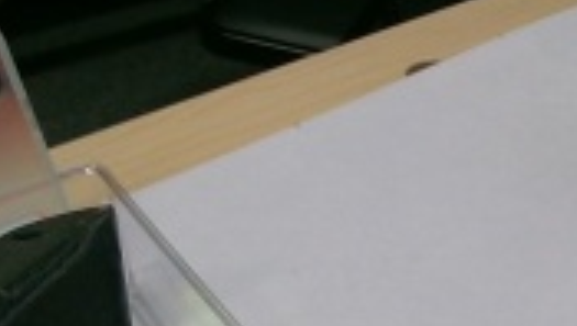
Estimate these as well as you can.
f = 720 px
- the surface at <57, 80> depth value: 1.785 m
- 3D dist the surface at <370, 298> to the surface at <186, 97>: 1.390 m
- further back: the surface at <370, 298> or the surface at <186, 97>: the surface at <186, 97>
- lens-to-surface at <215, 41> distance: 1.107 m
- depth margin the surface at <215, 60> over the surface at <407, 218>: 1.423 m
- d(the surface at <215, 41>, the surface at <57, 80>): 0.793 m
